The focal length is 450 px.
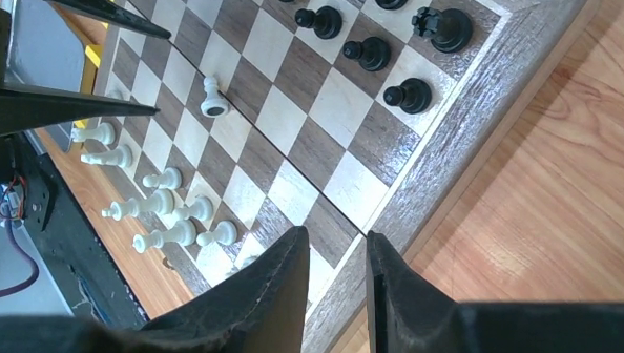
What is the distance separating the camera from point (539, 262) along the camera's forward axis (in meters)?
0.197

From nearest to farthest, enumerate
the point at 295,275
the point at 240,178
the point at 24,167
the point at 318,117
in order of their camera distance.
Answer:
the point at 295,275, the point at 318,117, the point at 240,178, the point at 24,167

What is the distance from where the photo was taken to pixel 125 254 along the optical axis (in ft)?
1.467

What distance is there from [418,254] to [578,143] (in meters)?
0.097

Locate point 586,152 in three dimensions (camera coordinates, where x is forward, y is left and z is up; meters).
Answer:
(0.179, -0.115, 0.010)

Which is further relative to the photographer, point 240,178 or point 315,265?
point 240,178

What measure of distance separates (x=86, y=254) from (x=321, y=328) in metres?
0.345

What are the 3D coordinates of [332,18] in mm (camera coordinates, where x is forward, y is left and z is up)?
(218, -10, 76)

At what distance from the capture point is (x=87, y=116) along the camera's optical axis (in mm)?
253

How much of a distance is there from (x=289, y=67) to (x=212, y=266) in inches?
5.91

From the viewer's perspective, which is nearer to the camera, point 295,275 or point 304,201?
point 295,275

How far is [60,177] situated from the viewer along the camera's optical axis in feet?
1.714

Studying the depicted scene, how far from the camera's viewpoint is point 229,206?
0.295 meters

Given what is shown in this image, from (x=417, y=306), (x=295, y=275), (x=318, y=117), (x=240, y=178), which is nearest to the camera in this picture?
(x=417, y=306)

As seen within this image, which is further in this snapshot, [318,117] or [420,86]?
[318,117]

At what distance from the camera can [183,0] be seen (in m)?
0.299

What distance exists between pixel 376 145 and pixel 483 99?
0.184 ft

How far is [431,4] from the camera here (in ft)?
0.623

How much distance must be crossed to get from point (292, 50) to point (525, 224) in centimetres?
14.7

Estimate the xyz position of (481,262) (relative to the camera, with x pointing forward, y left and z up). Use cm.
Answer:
(21.5, -8.4, -4.2)

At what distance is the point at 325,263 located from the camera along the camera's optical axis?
24.7 centimetres

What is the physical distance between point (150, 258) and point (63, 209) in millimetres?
171

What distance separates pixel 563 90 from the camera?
182mm
